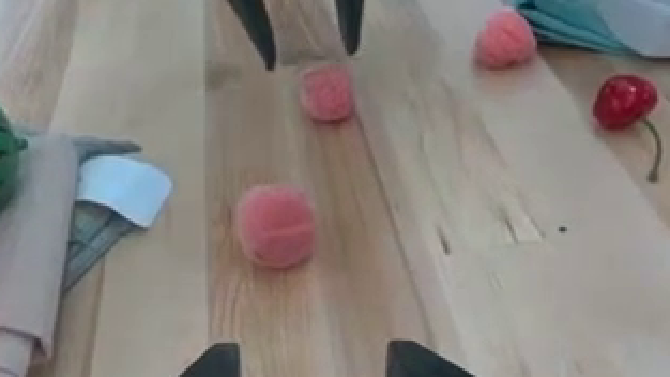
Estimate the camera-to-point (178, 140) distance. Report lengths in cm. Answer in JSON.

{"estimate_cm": 34.9}

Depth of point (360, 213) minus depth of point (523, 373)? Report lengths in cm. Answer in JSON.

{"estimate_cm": 6.6}

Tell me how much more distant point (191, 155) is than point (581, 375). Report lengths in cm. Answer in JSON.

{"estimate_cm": 11.2}

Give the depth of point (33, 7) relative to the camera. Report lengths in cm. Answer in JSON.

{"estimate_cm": 50.0}

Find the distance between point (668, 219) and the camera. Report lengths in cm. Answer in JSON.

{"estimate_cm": 27.9}

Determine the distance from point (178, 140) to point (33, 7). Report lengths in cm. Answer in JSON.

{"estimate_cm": 23.5}

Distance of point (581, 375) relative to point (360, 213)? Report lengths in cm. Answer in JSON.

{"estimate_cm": 10.8}

